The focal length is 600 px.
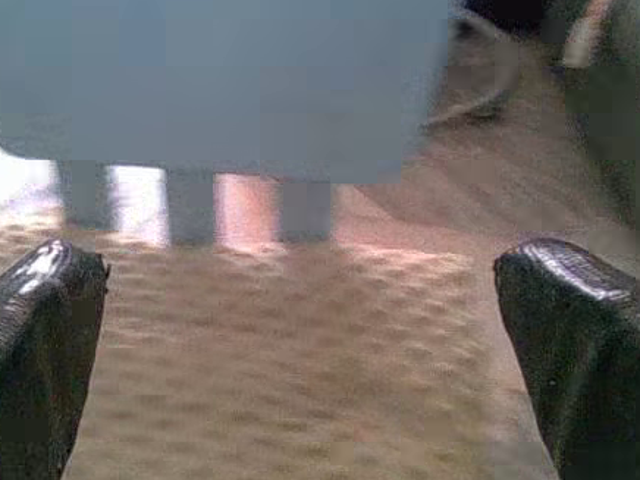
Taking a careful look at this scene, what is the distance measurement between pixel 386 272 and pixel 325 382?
0.109 m

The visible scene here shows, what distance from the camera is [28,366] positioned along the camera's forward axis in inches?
2.70

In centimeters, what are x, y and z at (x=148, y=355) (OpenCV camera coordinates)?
(-10.8, 7.3, 37.4)

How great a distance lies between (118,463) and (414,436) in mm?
165

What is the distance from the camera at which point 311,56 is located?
0.406m

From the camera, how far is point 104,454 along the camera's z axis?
0.326 m

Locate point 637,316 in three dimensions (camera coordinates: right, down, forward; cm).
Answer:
(3.8, 0.9, 7.7)

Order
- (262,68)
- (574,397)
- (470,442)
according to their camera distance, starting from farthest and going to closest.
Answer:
(262,68), (470,442), (574,397)

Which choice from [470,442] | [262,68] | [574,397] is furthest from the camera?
[262,68]

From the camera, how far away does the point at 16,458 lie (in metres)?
0.066

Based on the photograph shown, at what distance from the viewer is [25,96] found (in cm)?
43.8

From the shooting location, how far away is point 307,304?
0.415 m

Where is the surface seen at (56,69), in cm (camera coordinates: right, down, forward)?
(-19.4, -12.6, 42.4)

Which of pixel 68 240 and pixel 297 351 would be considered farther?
pixel 68 240

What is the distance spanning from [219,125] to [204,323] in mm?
145

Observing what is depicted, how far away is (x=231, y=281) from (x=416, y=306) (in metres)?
0.130

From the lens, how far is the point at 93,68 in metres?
0.422

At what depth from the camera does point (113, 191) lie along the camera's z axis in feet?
1.640

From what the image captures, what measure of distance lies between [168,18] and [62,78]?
97 mm

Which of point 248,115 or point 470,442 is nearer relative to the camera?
point 470,442

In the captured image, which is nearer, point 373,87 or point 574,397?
point 574,397

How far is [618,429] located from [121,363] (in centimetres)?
33.8

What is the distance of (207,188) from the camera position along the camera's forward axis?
471 millimetres
